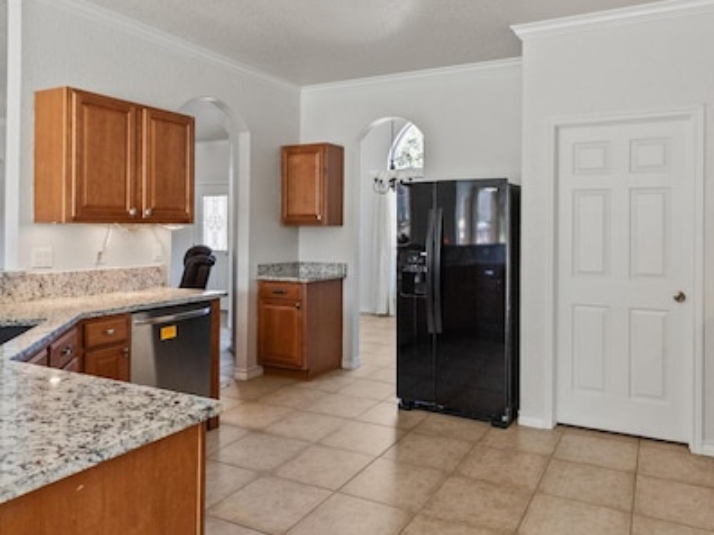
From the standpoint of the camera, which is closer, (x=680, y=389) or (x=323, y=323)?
(x=680, y=389)

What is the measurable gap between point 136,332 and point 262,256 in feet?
6.61

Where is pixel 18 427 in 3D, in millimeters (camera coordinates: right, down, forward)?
(-649, 306, 1154)

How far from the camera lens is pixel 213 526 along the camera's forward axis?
2.59 metres

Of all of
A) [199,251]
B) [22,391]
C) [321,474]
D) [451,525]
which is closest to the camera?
[22,391]

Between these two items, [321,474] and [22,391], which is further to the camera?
[321,474]

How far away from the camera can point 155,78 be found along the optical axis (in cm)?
403

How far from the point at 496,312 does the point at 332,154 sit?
2.21 m

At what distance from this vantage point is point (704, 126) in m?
3.18

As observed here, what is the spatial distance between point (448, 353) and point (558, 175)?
56.7 inches

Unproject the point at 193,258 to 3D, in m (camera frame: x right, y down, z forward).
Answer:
(-1.24, -0.08, 4.44)

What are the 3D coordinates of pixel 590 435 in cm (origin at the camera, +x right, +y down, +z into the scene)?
(150, 106, 361)

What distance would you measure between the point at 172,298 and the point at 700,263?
10.3 ft

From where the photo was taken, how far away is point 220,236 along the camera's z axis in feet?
28.8

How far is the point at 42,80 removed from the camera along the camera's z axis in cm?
333

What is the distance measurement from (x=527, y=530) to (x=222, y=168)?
7.10 meters

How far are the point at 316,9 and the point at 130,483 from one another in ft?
10.4

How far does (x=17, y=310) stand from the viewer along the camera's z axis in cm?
303

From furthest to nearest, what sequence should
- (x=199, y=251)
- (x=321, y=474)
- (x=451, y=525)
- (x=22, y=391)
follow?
1. (x=199, y=251)
2. (x=321, y=474)
3. (x=451, y=525)
4. (x=22, y=391)

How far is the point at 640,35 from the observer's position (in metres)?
3.32

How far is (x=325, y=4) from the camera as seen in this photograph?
3.44m

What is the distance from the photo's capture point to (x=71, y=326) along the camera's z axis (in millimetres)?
2777

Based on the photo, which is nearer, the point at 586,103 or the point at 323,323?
the point at 586,103
